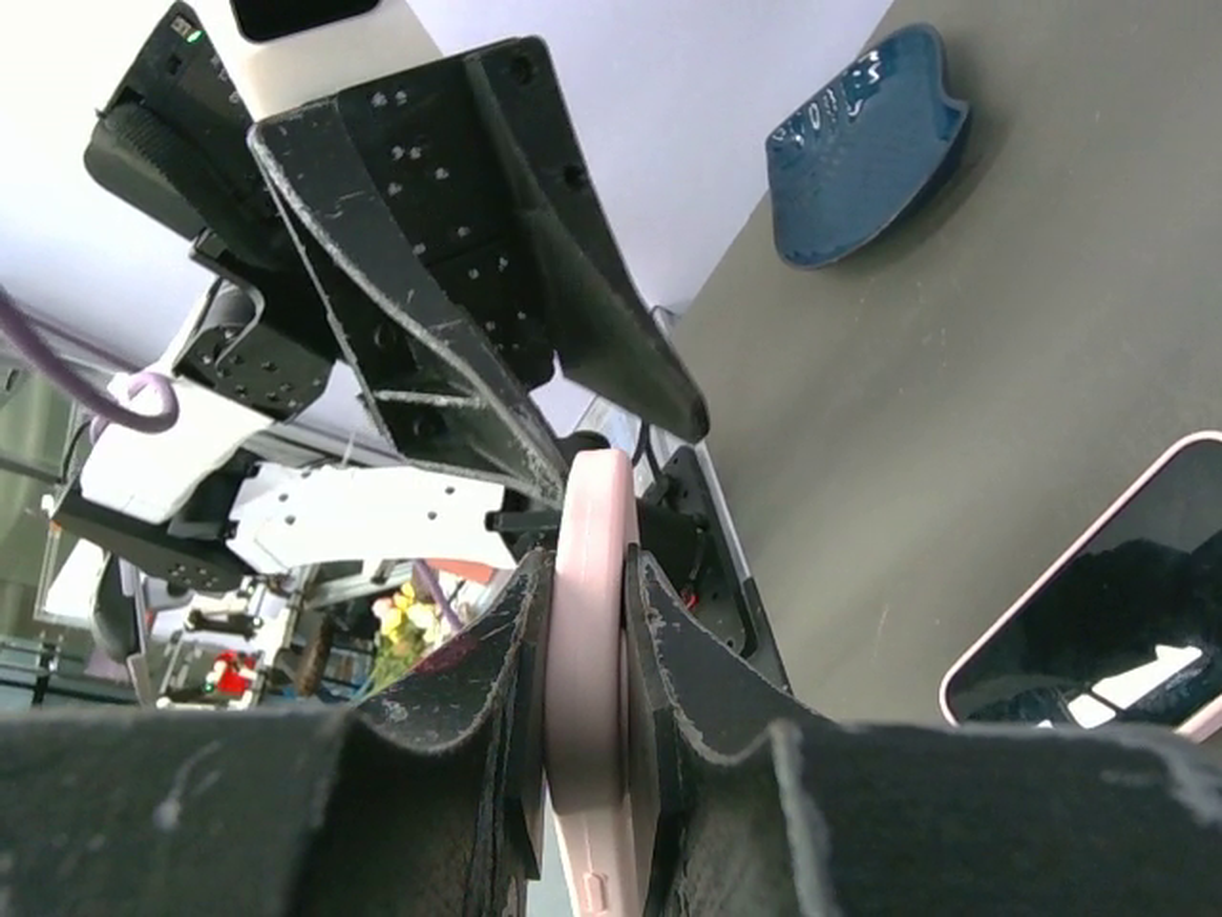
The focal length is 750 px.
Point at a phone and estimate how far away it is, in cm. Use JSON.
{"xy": [1114, 639], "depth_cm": 26.8}
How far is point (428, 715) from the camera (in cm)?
7.2
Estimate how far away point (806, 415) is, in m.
0.49
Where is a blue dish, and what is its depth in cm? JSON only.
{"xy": [875, 138], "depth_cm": 48.3}
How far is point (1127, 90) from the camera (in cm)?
34.7
